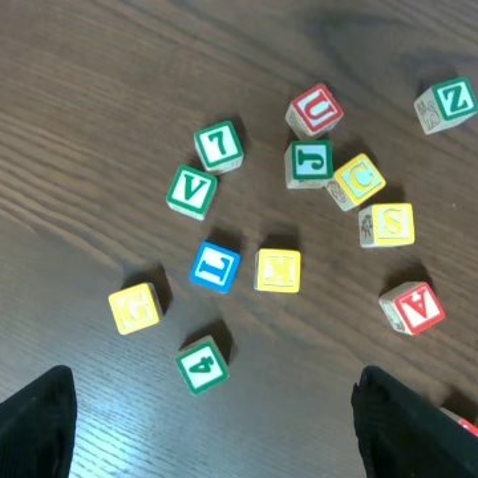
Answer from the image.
[request] Is the pale yellow cube at (387, 223) further left than the gripper is? (Y/N)
[reply] N
[request] Is the pale-yellow-topped cube at (136, 307) further left than the gripper is? (Y/N)
[reply] Y
[request] What's the camera's distance to the pale-yellow-topped cube at (136, 307)? Give it in millimetres. Just the number.
[reply] 310
[request] How far ahead of the fingertips, in the direction they point, is the pale yellow cube at (387, 223)? Give it in millimetres. Just the number.
[reply] 219
